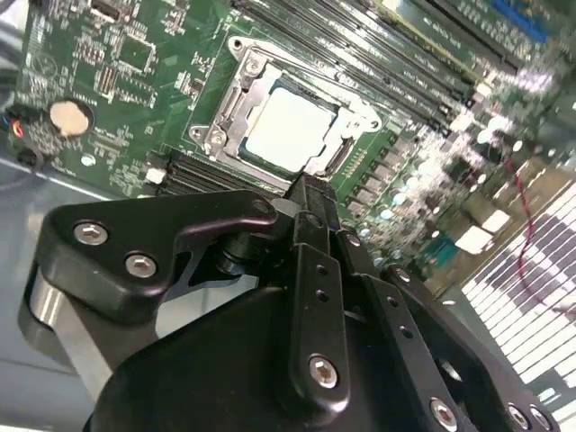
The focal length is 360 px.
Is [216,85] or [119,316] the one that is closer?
[119,316]

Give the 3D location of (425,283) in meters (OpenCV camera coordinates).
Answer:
(0.106, 0.054, 0.273)

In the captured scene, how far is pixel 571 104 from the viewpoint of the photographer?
217mm

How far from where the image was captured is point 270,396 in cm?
6.3

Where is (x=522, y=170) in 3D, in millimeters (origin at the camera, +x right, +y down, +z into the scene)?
(157, -29, 235)

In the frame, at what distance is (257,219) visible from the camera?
0.108 metres

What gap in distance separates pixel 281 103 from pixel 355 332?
0.487 ft

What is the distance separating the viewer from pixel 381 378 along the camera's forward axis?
0.254 feet

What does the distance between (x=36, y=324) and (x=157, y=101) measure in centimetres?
15.8

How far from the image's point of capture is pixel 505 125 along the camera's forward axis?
9.17 inches

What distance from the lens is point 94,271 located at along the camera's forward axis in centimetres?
6.6

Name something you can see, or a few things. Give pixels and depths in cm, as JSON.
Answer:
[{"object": "square metal-framed socket", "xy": [236, 100], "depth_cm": 20.2}, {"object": "cpu", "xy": [288, 130], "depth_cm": 21.3}]

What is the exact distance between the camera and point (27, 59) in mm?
187

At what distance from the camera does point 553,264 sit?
210 mm

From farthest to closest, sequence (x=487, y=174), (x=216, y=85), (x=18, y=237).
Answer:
(x=487, y=174) → (x=216, y=85) → (x=18, y=237)

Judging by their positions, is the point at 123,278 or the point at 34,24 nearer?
the point at 123,278

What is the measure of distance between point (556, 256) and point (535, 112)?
0.094 m

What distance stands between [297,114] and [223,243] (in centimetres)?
12.2
